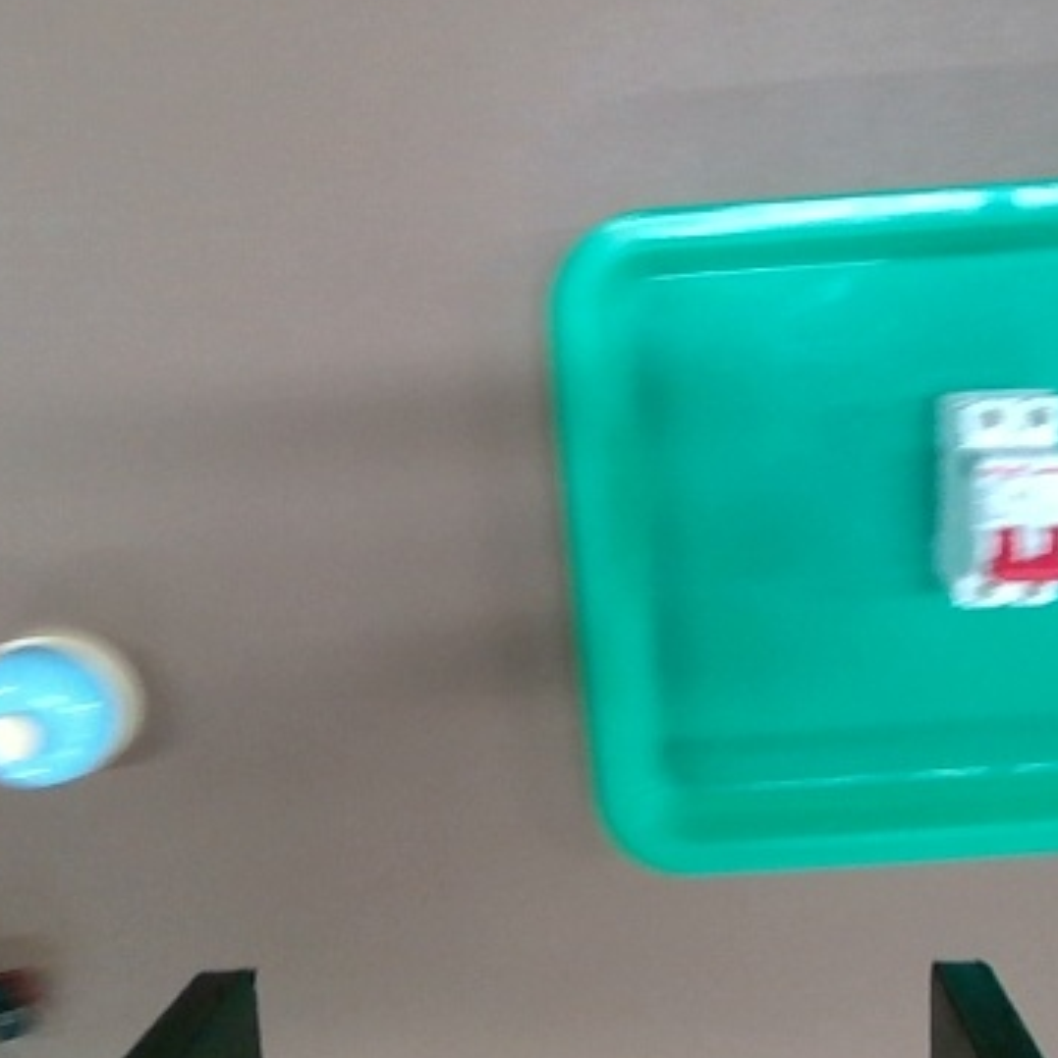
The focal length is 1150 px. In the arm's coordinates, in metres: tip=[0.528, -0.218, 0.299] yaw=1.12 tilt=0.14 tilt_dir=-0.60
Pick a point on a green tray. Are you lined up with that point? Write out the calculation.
Green tray: at (694, 747)
Where the gripper would land: (650, 524)
Error right in the picture ≈ 0.016 m
Error up in the picture ≈ -0.098 m
Picture right, in the arm's axes = (cos(yaw), sin(yaw)) = (cos(1.12), sin(1.12)) = (0.436, 0.900)
Picture up, in the arm's axes = (-sin(yaw), cos(yaw)) = (-0.900, 0.436)
Move = error right · picture right + error up · picture up = 0.016 · (0.436, 0.900) + (-0.098) · (-0.900, 0.436) = (0.095, -0.028) m
New position = tip + move = (0.528, -0.218) + (0.095, -0.028) = (0.623, -0.246) m
Length of the move = √(0.095² + (-0.028)²) = 0.099 m
Lined up (within 0.02 m)? 0.099 ≥ 0.02, so no
